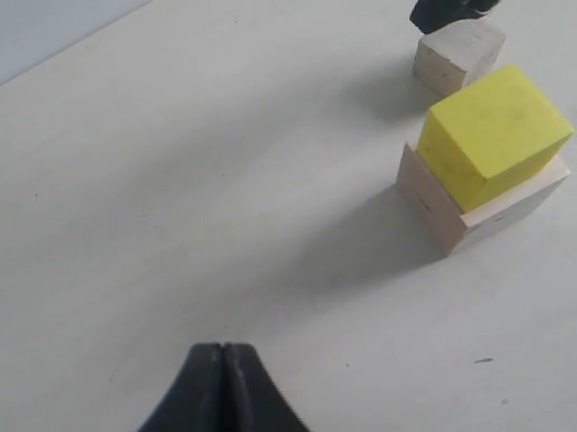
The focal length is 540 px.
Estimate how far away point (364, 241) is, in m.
0.47
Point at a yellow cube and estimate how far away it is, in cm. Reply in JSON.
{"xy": [497, 131], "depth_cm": 33.3}
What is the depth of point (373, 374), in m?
0.44
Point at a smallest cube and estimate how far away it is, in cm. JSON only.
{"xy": [458, 54], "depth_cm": 45.2}
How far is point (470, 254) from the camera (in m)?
0.45
